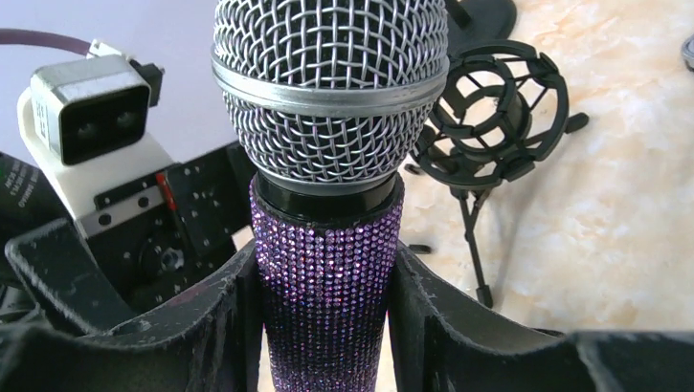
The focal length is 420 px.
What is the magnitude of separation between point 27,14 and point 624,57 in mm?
789

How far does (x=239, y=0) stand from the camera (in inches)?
2.87

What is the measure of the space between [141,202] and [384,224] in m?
0.156

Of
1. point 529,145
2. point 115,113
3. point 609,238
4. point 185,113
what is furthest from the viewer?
point 185,113

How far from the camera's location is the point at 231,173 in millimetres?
236

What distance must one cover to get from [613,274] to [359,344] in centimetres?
29.0

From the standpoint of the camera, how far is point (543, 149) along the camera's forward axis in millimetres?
228

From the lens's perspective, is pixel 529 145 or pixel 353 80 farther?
pixel 529 145

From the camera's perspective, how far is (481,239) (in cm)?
41.3

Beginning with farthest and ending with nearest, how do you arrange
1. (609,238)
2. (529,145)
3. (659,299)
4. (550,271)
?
1. (550,271)
2. (609,238)
3. (659,299)
4. (529,145)

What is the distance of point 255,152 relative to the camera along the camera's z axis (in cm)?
8.7

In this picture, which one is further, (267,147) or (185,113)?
(185,113)

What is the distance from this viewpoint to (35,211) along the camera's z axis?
0.222 m

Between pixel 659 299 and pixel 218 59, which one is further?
pixel 659 299

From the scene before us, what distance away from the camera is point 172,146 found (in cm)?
77.9

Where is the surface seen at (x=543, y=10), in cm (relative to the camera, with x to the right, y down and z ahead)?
(22.2, -21.1, 46.5)

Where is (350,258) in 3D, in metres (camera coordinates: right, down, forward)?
(0.001, 0.015, 0.097)

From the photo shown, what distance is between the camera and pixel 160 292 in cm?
20.5

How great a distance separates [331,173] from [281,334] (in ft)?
0.190

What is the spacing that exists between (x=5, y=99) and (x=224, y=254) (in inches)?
24.34

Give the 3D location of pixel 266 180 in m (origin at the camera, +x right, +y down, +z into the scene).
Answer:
(-0.018, -0.004, 0.094)

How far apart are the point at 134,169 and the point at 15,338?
0.624 ft

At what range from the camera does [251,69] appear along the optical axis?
73 millimetres
